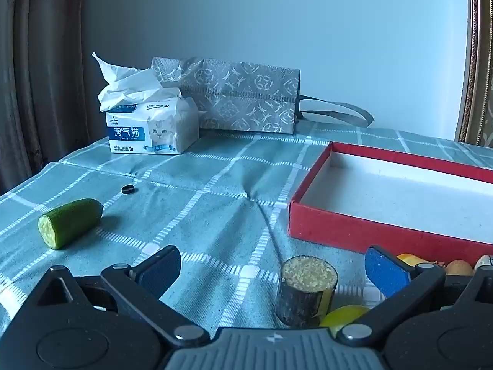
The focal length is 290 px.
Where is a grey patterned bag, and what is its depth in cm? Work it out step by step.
Location: (235, 96)
Edges: (232, 130), (237, 62)
Span in pixels = sqrt((237 - 232)**2 + (130 - 62)**2) = 68 px
Real span ~ 12.1 cm
Distance = focal length * real span / span in pixels = 290 * 12.1 / 68 = 51.6 cm
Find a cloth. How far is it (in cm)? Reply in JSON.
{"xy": [216, 201], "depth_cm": 29.0}
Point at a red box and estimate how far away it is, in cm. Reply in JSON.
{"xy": [360, 196], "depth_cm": 30.9}
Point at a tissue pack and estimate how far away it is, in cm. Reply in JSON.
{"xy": [162, 127], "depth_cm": 38.4}
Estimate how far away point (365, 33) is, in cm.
65.7
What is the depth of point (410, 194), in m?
0.315
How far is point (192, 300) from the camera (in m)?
0.171
